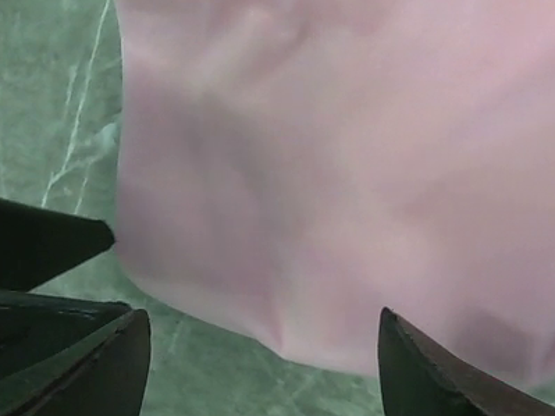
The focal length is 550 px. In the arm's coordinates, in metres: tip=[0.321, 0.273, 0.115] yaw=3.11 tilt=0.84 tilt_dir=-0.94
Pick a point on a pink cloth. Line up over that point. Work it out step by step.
Pink cloth: pixel (395, 116)
Where the gripper would land: (384, 262)
Error right in the picture: about -0.003 m
Error up in the picture: about 0.055 m
Picture right, in the arm's axes = (cos(yaw), sin(yaw)) = (cos(3.11), sin(3.11)) = (-1.000, 0.032)
Picture up, in the arm's axes = (-sin(yaw), cos(yaw)) = (-0.032, -1.000)
Move = error right * picture right + error up * picture up = -0.003 * (-1.000, 0.032) + 0.055 * (-0.032, -1.000) = (0.001, -0.055) m
Target = tip + move = (0.321, 0.273) + (0.001, -0.055) = (0.322, 0.218) m
Distance to move = sqrt(0.001^2 + (-0.055)^2) = 0.055 m
Lined up before the move (within 0.02 m)? 0.055 >= 0.02, so no
